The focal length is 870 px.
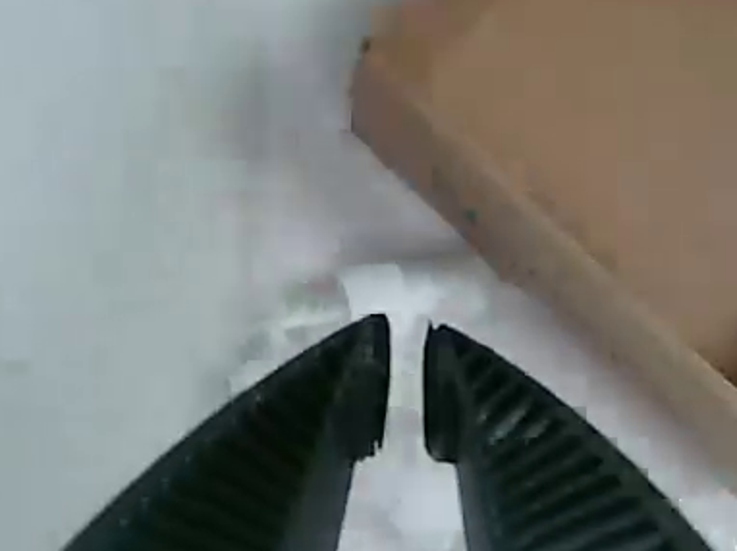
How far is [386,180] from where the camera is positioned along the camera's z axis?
274 mm

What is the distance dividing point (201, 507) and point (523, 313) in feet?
0.583

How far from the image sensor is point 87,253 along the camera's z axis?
0.265 meters

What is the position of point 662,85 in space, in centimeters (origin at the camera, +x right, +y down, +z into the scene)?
(10.0, -6.4, 28.6)

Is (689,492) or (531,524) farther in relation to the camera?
(689,492)

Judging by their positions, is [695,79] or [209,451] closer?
[209,451]

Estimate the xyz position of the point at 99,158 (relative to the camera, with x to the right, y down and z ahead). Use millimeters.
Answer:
(-81, -36, 273)

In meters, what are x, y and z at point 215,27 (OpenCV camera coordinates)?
(-0.049, -0.080, 0.286)

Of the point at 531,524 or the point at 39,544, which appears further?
the point at 39,544

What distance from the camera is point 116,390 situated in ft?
0.833

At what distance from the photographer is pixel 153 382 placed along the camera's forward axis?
10.04 inches

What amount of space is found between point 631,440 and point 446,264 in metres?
0.077

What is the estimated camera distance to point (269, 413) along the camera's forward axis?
0.116 m

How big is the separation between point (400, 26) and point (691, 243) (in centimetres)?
11.7

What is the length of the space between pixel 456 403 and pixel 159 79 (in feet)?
0.640

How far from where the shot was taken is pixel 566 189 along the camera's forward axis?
277 millimetres

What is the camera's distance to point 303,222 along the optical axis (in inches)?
10.59

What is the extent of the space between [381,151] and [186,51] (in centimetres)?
7.1

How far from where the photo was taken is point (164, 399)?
0.254 m

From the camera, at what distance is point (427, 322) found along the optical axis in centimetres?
26.2

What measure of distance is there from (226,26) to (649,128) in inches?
5.63
